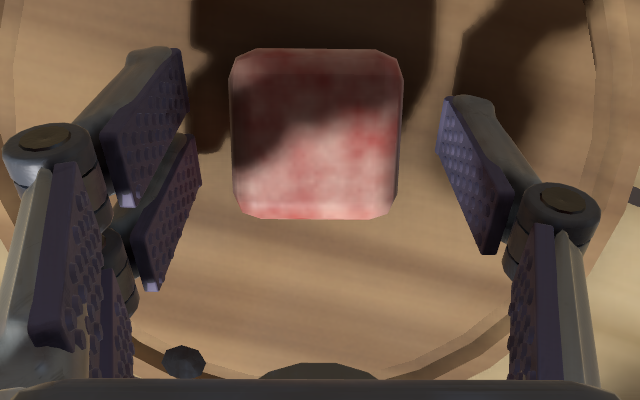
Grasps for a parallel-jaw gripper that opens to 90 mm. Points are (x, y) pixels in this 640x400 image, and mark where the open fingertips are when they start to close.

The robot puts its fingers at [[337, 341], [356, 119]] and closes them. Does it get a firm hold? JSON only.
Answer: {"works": false, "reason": "finger_hits_object"}

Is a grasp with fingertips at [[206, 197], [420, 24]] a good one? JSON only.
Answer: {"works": true}

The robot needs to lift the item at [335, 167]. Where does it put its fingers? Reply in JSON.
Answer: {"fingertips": [[205, 121], [425, 122]]}

